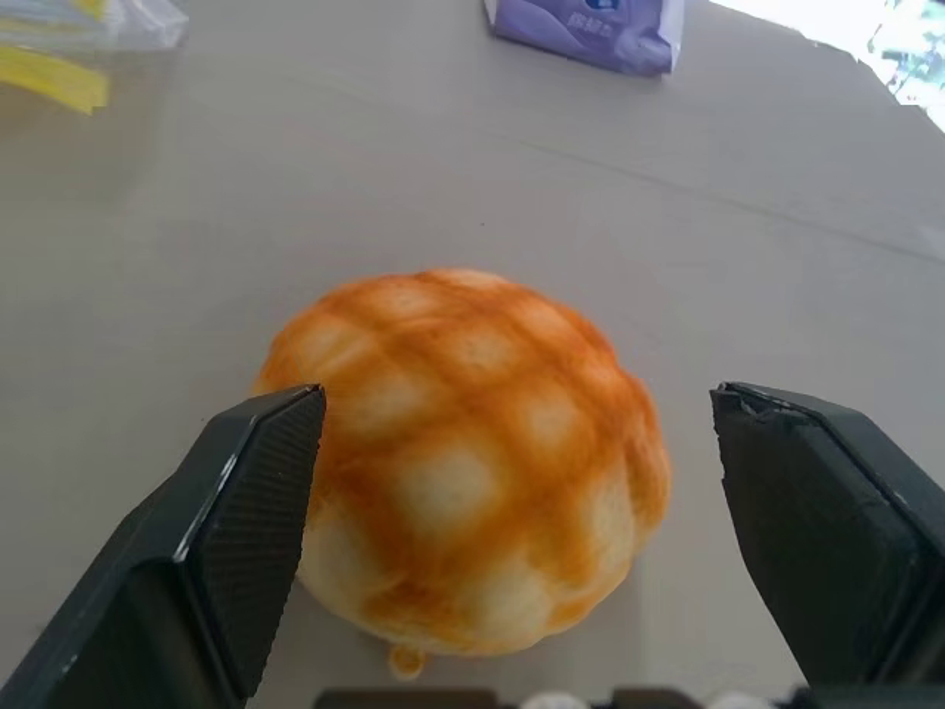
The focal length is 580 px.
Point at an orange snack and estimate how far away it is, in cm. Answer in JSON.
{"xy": [464, 458], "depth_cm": 10.0}
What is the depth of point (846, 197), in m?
0.328
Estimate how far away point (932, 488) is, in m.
0.063
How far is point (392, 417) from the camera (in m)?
0.104
